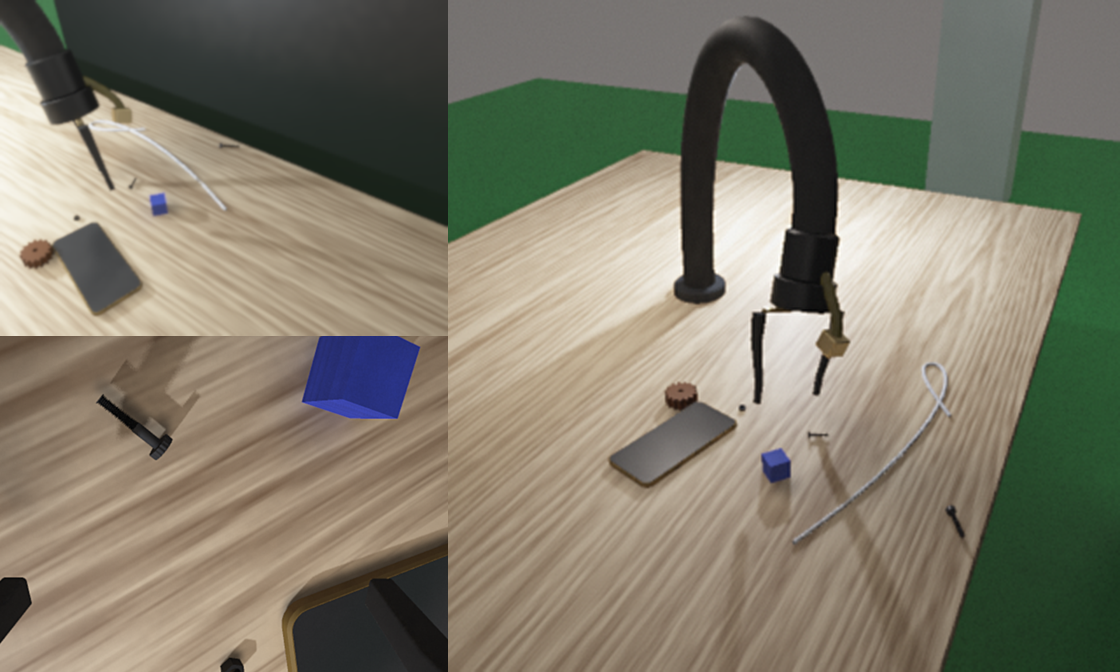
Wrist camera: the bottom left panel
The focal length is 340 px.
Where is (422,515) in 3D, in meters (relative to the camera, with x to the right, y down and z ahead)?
(0.102, 0.006, 0.173)

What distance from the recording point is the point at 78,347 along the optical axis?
0.106 m

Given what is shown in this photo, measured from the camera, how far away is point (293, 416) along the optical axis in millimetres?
136

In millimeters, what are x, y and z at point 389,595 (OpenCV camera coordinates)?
(42, 23, 87)

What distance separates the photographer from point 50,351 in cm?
10.4

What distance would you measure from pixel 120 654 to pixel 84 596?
0.097 feet

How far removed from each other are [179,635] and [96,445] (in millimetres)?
83

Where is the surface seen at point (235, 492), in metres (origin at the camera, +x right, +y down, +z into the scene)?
(0.004, -0.004, 0.136)

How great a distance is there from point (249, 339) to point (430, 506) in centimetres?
12.6

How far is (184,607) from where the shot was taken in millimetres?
141

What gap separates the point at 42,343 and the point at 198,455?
61 mm

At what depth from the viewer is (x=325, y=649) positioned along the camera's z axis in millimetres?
161

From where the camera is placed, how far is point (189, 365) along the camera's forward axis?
11.8 cm

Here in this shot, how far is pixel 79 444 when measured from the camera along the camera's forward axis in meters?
0.113

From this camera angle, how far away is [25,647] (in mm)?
123

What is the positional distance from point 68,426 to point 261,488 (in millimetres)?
75

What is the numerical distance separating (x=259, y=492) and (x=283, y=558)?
34 mm

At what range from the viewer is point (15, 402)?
0.104m
